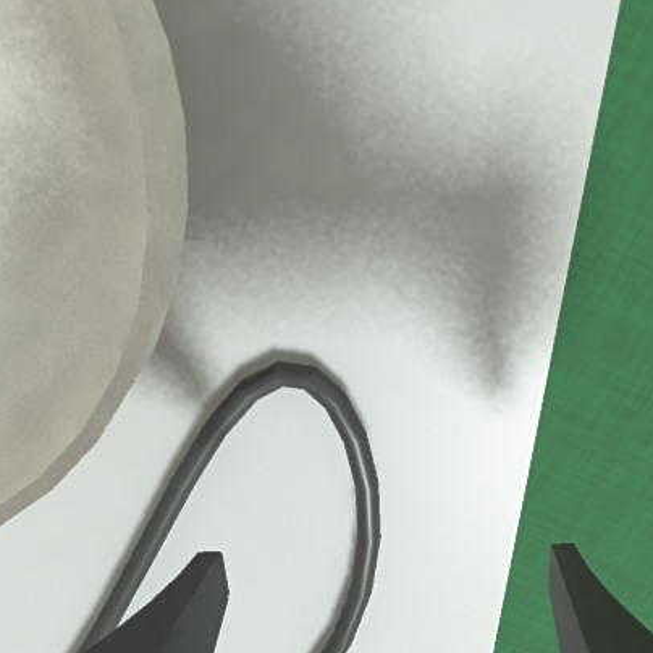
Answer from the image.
The lateral move that lines the hand up with the spot at pixel (610, 217) is 5.1 centimetres right.
The lateral move that lines the hand up with the spot at pixel (637, 94) is 5.4 centimetres right.
The lateral move that lines the hand up with the spot at pixel (543, 636) is 4.3 centimetres right.
In the gripper frame, the spot at pixel (543, 636)'s up/down displacement from the approach line is 5.9 centimetres down.
